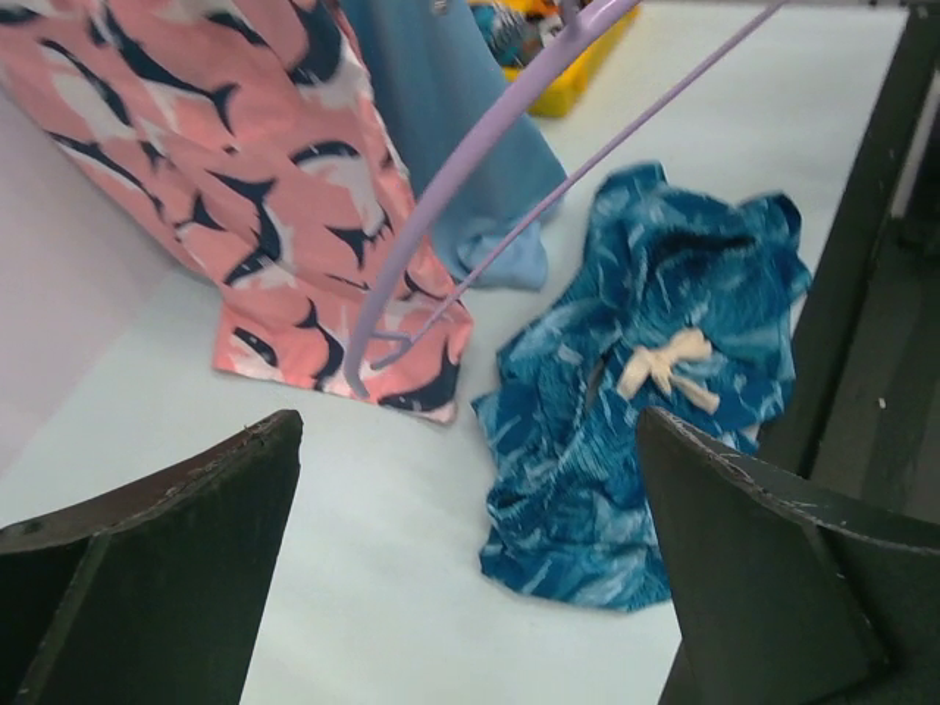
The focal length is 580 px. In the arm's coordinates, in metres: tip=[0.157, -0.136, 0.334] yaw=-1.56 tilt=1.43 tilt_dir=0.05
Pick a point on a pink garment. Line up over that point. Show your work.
Pink garment: at (223, 118)
Where the gripper would land: (591, 601)
Offset right in the picture: about -0.224 m
Offset up in the picture: about 0.328 m
Picture right, in the arm's axes = (cos(yaw), sin(yaw)) = (cos(-1.56), sin(-1.56)) = (0.011, -1.000)
Picture up, in the arm's axes = (-sin(yaw), cos(yaw)) = (1.000, 0.011)
Move = offset right * picture right + offset up * picture up = -0.224 * (0.011, -1.000) + 0.328 * (1.000, 0.011) = (0.326, 0.228) m
Goal = tip + move = (0.157, -0.136) + (0.326, 0.228) = (0.483, 0.092) m
Length of the move = sqrt(0.326^2 + 0.228^2) = 0.398 m
Lined up already (within 0.02 m)? 0.398 >= 0.02, so no
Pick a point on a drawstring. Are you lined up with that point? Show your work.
Drawstring: at (648, 363)
Where the gripper would land: (591, 601)
Offset right in the picture: about 0.065 m
Offset up in the picture: about 0.157 m
Picture right, in the arm's axes = (cos(yaw), sin(yaw)) = (cos(-1.56), sin(-1.56)) = (0.011, -1.000)
Picture up, in the arm's axes = (-sin(yaw), cos(yaw)) = (1.000, 0.011)
Move = offset right * picture right + offset up * picture up = 0.065 * (0.011, -1.000) + 0.157 * (1.000, 0.011) = (0.158, -0.063) m
Goal = tip + move = (0.157, -0.136) + (0.158, -0.063) = (0.315, -0.199) m
Length of the move = sqrt(0.158^2 + (-0.063)^2) = 0.170 m
Lined up (within 0.02 m)? 0.170 >= 0.02, so no
